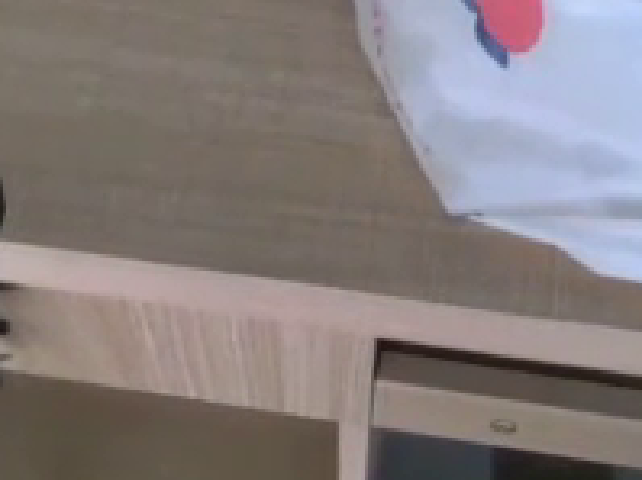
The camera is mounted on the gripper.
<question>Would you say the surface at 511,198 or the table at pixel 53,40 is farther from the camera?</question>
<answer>the table at pixel 53,40</answer>
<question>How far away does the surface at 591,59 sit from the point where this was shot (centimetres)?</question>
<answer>28.4 centimetres</answer>
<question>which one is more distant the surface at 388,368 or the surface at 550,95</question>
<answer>the surface at 388,368</answer>
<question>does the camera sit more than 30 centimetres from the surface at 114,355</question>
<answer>yes</answer>
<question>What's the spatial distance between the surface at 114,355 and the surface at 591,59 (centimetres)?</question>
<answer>25.5 centimetres</answer>
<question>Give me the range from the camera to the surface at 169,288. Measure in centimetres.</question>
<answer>36.0 centimetres</answer>
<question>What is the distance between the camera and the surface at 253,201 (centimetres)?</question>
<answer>36.5 centimetres</answer>
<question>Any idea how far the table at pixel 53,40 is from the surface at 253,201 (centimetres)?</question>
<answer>10.8 centimetres</answer>
